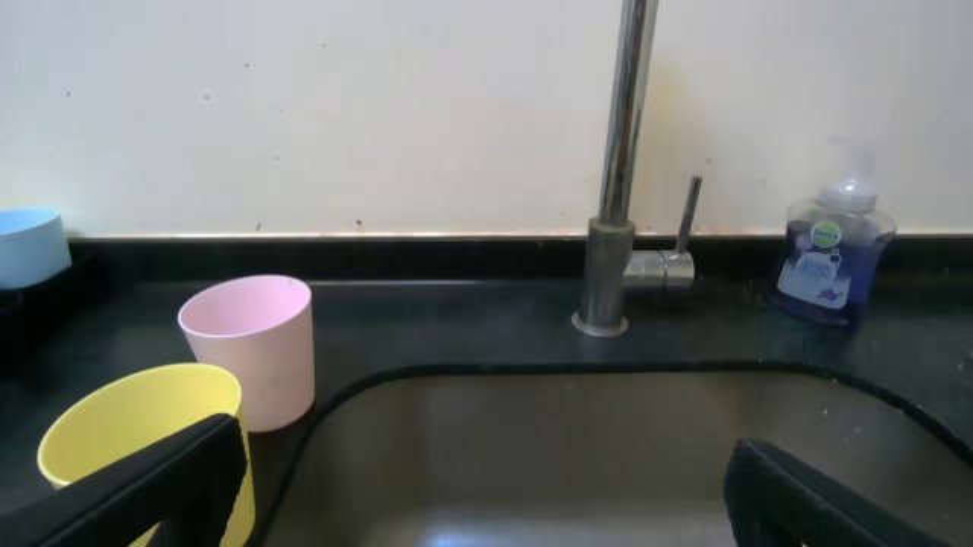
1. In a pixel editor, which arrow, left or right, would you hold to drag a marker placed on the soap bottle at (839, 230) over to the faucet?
left
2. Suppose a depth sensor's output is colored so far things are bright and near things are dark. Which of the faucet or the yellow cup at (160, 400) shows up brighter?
the faucet
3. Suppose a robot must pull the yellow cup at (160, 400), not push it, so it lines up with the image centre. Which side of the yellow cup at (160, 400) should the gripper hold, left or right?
right
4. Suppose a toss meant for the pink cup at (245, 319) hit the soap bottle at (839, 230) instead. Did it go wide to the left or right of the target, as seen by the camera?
right
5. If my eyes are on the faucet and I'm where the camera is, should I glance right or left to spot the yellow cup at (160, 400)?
left
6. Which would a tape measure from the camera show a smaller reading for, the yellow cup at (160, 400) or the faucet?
the yellow cup
